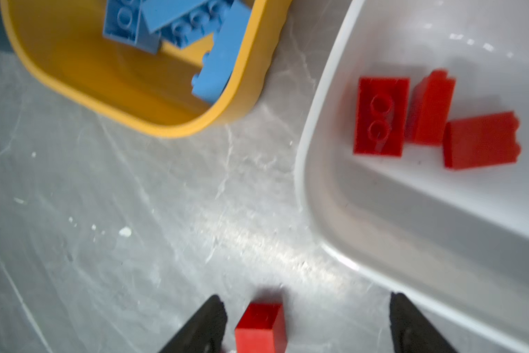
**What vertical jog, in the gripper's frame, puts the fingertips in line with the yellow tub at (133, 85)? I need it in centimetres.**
Shift 6.3 cm up.

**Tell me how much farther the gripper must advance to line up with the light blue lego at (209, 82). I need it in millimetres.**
105 mm forward.

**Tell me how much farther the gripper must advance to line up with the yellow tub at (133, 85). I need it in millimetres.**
145 mm forward.

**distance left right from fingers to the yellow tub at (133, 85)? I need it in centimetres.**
About 14.4 cm to the left, I think.

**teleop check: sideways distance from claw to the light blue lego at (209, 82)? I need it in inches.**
2.5 in to the left or so.

